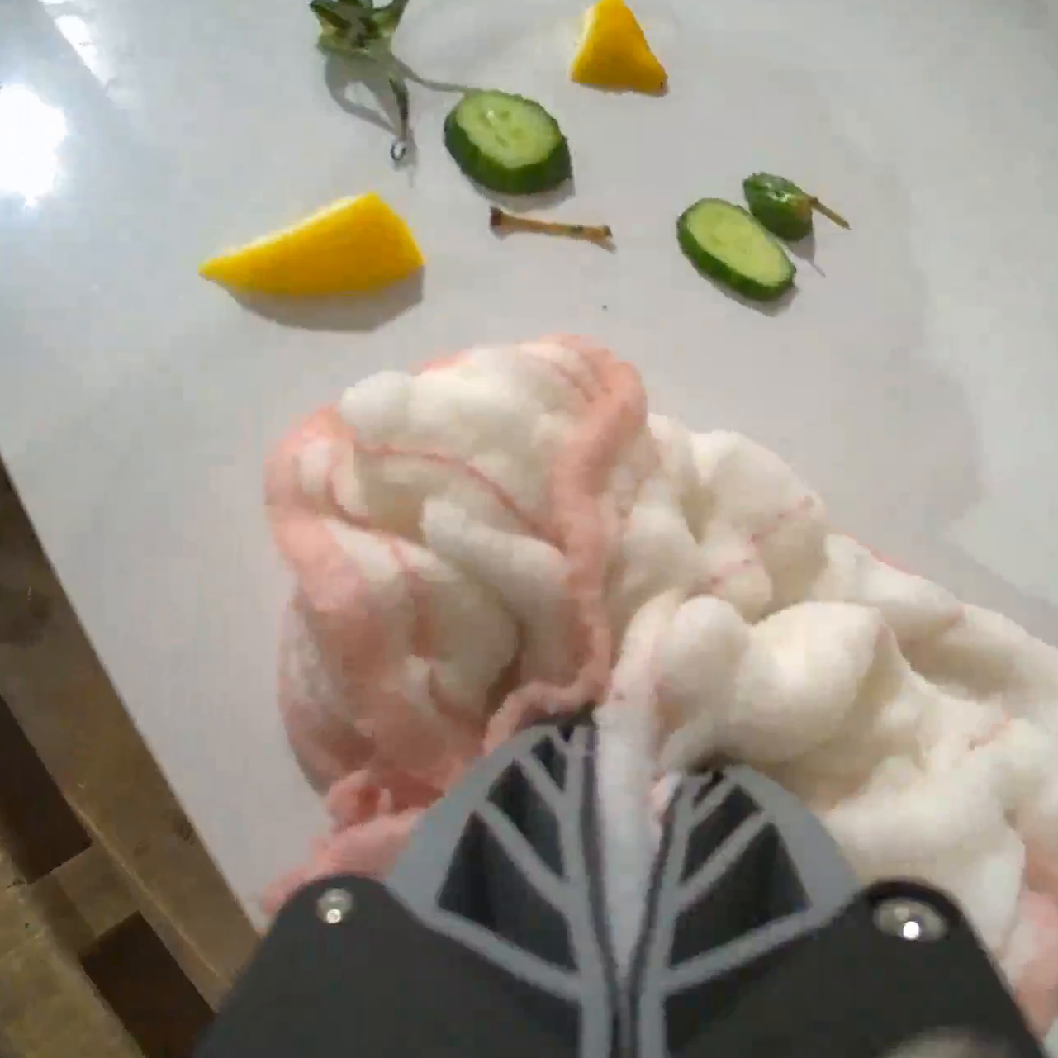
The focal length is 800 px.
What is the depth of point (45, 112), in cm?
13.2
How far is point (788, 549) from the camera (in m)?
0.122
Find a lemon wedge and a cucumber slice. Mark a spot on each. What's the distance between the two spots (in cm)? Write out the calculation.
Lemon wedge: pixel (355, 244), depth ~ 13.8 cm
Cucumber slice: pixel (510, 148), depth ~ 16.8 cm
Gap across the image ~ 3.9 cm
Depth gap = 16.8 - 13.8 = 3.0 cm
Total distance = sqrt(gap across the image**2 + depth gap**2) = sqrt(3.9**2 + 3.0**2) = 4.9 cm
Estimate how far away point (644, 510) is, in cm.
11.0
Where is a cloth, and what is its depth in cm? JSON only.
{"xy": [510, 546], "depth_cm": 10.0}
